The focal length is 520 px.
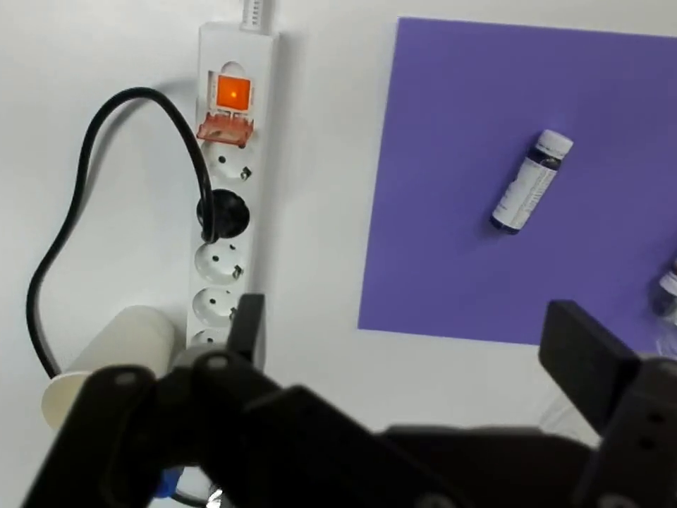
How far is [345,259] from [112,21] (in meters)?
0.252

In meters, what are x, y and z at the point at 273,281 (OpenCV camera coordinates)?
(-0.058, 0.025, 0.457)

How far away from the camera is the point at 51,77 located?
373mm

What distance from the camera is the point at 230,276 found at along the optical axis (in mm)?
420

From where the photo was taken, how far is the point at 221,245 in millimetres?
407

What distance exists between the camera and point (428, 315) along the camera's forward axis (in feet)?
1.546

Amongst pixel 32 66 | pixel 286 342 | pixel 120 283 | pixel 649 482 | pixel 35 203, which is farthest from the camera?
pixel 286 342

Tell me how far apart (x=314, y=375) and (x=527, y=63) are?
1.072ft

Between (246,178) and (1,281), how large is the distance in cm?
26.5

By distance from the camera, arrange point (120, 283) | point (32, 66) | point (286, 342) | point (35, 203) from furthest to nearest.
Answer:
point (286, 342)
point (120, 283)
point (35, 203)
point (32, 66)

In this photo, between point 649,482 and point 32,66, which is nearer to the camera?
point 649,482

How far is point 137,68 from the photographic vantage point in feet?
1.215

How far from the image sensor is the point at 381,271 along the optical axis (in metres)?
0.451

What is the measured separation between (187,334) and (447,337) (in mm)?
235

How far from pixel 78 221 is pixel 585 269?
1.410 feet

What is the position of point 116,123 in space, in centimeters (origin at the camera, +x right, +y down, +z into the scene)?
(-17.1, -10.1, 38.9)

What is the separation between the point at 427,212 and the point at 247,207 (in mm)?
145

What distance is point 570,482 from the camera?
86mm

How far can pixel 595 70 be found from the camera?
0.374 m

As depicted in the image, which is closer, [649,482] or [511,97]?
[649,482]

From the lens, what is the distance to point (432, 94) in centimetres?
38.2

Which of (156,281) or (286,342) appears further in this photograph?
(286,342)

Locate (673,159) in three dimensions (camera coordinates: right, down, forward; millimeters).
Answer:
(250, -71, 403)
